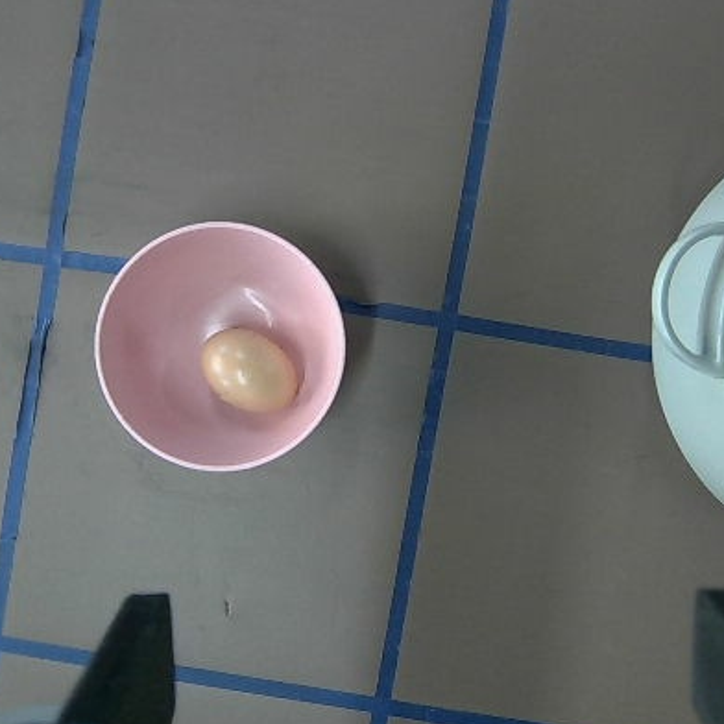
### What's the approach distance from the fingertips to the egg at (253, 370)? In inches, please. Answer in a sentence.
In the gripper's forward direction, the gap from the tips to the egg at (253, 370) measures 12.5 in.

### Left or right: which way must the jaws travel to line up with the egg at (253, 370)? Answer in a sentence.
The lateral correction needed for the egg at (253, 370) is to the left.

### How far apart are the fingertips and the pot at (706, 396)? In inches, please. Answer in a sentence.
From the fingertips, the distance to the pot at (706, 396) comes to 12.0 in.

